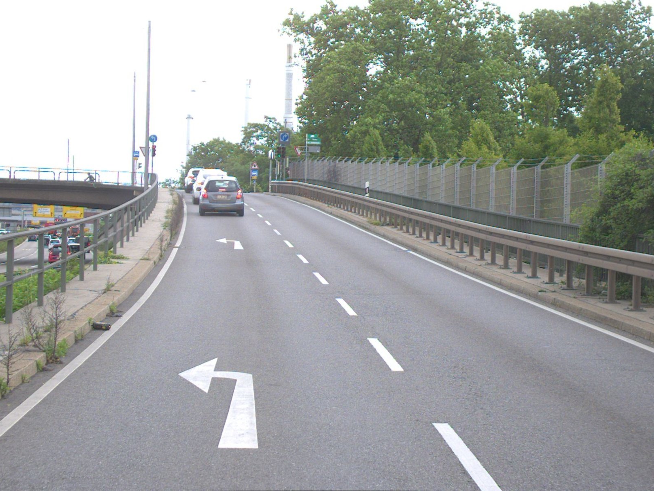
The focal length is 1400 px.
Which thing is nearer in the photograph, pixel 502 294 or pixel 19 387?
pixel 19 387

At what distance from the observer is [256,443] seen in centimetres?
924

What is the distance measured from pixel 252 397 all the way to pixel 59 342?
310 centimetres

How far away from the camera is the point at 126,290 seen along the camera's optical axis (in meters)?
21.3

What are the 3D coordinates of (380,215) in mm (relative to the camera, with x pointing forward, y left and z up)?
(48963, -1883, 1055)

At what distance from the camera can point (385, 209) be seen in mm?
52568

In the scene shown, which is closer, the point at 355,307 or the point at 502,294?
the point at 355,307

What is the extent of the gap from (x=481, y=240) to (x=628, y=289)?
49.3 feet

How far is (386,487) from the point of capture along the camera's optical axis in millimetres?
7895

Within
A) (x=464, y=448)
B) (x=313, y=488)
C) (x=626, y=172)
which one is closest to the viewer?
(x=313, y=488)

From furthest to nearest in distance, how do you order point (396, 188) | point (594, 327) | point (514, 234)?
point (396, 188) > point (514, 234) > point (594, 327)

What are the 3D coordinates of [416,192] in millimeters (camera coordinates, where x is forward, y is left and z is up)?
(50164, -3193, 1868)

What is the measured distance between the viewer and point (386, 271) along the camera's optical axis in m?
28.7

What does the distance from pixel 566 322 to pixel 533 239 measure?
7650 millimetres

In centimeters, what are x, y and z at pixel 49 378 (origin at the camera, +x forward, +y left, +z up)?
(1221, 242, -115)

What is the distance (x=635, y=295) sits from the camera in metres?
21.3

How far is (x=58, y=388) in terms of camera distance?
11.6 metres

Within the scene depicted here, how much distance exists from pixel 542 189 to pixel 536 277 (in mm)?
4505

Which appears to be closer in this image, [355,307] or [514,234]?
[355,307]

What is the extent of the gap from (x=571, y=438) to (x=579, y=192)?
18.0 meters

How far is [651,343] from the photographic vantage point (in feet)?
53.9

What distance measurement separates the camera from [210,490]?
25.3 ft

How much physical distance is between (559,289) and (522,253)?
7751mm
